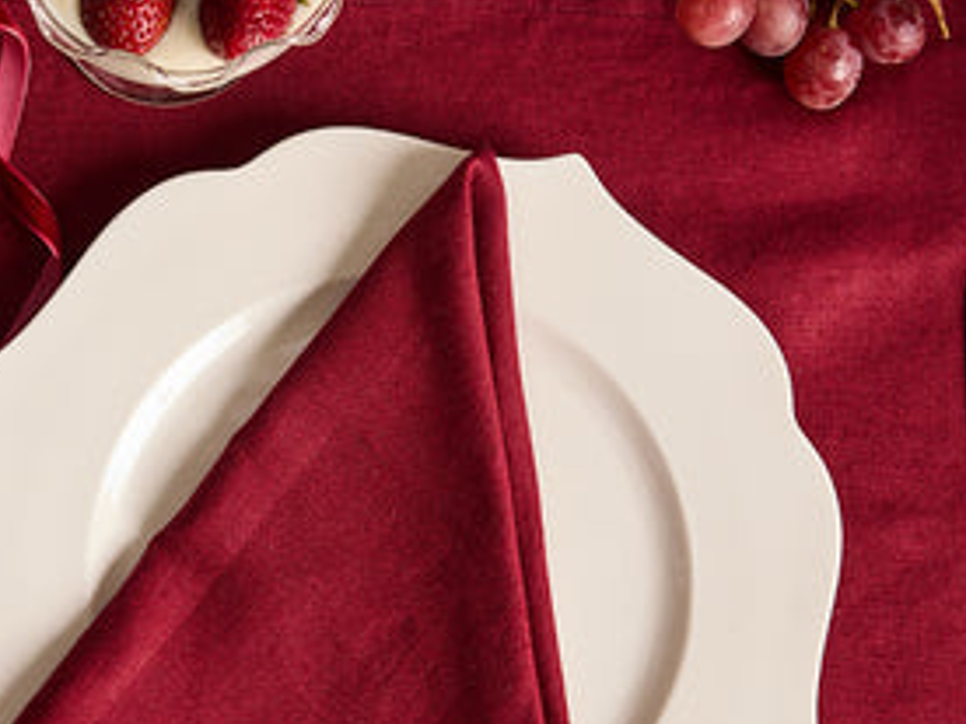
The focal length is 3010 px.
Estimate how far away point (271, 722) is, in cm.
88.1
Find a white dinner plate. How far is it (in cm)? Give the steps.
Position in the image: (610, 456)
Opposite edges: (29, 330), (827, 617)
Size in the image = sqrt((827 - 29)**2 + (617 - 330)**2) = 848 px
True size ~ 25.4 cm
Distance from the camera = focal length * true size / size in the image = 3010 * 25.4 / 848 = 90.2 cm
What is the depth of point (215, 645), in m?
0.88
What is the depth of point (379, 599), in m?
0.89
